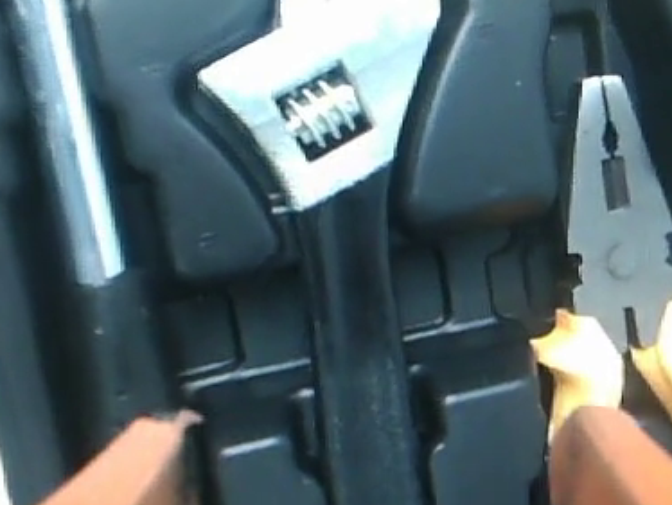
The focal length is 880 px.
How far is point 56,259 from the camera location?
173 mm

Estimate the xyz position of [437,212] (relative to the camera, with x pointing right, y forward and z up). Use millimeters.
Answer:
(21, 179, 8)

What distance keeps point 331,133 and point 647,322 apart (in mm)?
84

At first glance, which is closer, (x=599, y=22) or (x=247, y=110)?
(x=247, y=110)

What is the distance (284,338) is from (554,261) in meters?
0.06

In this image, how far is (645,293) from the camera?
0.644ft

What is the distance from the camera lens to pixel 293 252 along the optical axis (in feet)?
0.60

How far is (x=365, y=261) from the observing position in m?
0.18

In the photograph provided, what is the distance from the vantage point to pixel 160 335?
0.18 metres

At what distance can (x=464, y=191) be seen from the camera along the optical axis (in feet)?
0.58

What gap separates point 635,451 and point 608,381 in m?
0.10

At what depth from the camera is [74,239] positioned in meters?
0.17

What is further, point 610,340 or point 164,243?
point 610,340

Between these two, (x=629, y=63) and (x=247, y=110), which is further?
(x=629, y=63)

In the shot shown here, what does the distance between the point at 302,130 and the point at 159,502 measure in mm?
91

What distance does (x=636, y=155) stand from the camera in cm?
19.2

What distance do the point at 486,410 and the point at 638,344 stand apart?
0.04 meters

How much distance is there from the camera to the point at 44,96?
0.551 feet

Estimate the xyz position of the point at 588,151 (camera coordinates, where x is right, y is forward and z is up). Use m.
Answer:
(0.055, 0.190, 0.022)

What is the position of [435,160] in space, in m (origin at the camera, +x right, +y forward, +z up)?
(0.020, 0.177, 0.018)
